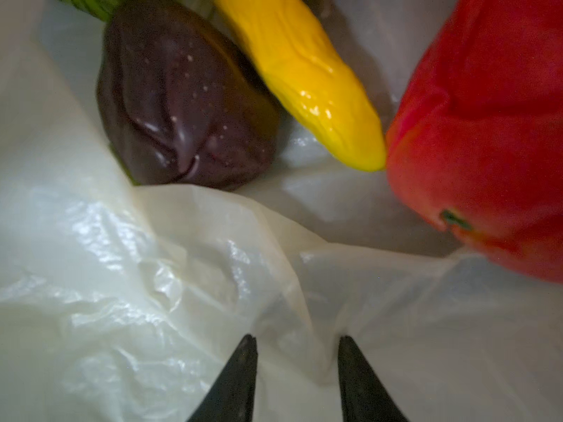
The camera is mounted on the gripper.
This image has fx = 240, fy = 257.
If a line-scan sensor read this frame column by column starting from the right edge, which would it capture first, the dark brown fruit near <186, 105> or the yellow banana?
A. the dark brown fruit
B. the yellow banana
B.
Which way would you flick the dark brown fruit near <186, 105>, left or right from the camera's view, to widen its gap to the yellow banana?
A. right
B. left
B.
